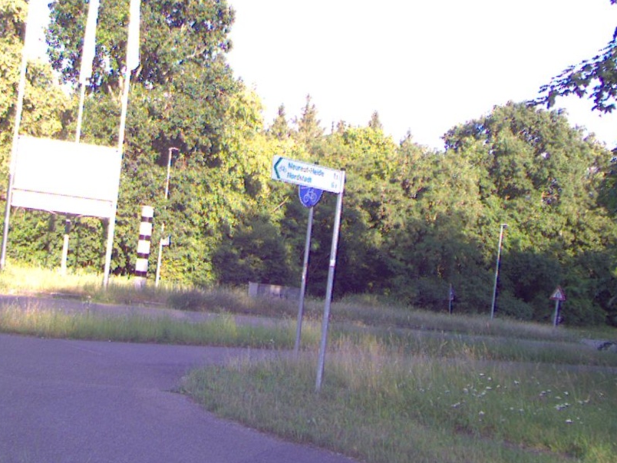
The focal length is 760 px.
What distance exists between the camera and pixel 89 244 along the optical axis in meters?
43.7

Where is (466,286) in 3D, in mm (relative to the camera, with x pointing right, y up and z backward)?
(13502, -4677, -68258)

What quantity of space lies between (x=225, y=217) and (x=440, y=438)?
4648cm

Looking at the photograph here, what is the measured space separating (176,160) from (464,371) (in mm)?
43640

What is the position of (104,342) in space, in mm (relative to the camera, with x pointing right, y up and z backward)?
(-3449, -1801, -12400)

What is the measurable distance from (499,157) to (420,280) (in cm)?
1743

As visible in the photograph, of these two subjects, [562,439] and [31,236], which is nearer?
[562,439]

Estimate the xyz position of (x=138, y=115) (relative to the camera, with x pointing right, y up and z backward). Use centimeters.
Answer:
(-1020, 667, -4479)

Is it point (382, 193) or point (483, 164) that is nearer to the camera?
point (382, 193)

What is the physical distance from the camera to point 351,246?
6676 centimetres

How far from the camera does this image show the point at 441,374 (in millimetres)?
11710

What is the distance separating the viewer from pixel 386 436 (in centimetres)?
689

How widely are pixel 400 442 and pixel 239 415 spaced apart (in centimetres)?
152

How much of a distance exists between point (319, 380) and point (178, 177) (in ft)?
127

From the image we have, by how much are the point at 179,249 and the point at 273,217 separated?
1531 cm

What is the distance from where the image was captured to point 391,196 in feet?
216

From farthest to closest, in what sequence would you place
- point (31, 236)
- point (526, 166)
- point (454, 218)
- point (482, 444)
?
point (526, 166) > point (454, 218) > point (31, 236) > point (482, 444)

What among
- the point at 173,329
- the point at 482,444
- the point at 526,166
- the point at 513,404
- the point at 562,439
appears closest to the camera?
the point at 482,444

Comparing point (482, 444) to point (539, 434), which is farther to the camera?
point (539, 434)

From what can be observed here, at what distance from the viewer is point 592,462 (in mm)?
7121

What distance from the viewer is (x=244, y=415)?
7.18 m

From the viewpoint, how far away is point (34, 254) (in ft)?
143

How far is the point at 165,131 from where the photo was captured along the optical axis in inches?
1822
